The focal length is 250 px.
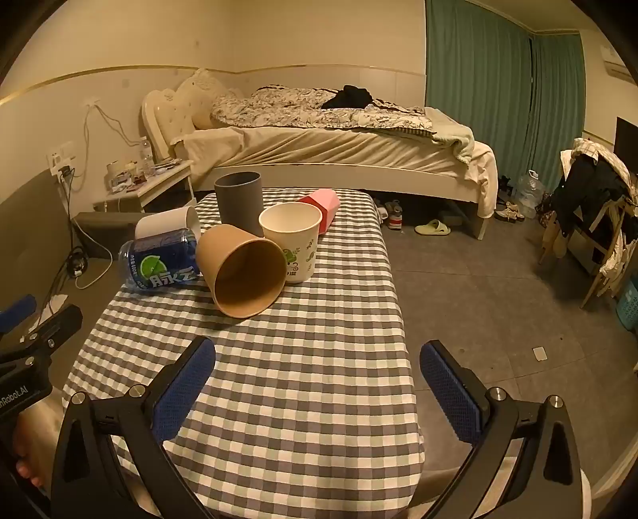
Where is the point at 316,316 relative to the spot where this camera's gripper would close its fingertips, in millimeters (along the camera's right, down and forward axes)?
(-4, 16, 133)

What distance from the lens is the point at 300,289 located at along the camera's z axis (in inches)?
11.62

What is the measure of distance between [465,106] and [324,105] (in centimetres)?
187.2

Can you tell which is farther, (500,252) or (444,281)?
(500,252)

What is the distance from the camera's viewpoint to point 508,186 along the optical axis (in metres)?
2.295

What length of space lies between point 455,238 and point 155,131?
1967 millimetres

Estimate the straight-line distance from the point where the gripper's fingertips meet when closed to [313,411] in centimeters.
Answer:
9.6

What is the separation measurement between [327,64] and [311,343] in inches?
110.70

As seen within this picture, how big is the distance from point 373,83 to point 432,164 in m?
1.656

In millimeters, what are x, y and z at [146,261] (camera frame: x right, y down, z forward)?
(-217, -8, 255)

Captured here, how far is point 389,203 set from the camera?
142.0cm

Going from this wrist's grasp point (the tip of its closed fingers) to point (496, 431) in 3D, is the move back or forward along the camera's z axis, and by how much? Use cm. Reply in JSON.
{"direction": "back", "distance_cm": 8.5}

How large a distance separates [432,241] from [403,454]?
1374 millimetres

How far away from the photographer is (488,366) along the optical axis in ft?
2.261

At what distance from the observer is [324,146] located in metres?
1.160

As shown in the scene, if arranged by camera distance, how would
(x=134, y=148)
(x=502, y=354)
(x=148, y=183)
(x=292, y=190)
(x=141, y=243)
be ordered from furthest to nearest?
(x=134, y=148), (x=148, y=183), (x=502, y=354), (x=292, y=190), (x=141, y=243)

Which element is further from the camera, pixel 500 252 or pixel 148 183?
pixel 500 252

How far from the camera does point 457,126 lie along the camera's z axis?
1.096 m

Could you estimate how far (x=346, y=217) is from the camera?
0.441 meters

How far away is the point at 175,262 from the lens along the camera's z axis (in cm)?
26.8

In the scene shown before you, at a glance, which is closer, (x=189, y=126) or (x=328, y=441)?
(x=328, y=441)

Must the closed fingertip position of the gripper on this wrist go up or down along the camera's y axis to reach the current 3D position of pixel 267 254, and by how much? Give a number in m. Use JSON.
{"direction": "up", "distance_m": 0.052}

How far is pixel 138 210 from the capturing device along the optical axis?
0.836 metres

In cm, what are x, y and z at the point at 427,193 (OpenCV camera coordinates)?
(60.0, -41.2, 122.2)

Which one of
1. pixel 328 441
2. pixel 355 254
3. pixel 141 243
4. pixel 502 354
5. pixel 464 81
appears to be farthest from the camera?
pixel 464 81

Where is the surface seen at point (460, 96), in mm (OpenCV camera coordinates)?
(1624, -1974, 1956)

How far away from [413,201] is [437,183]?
0.436 metres
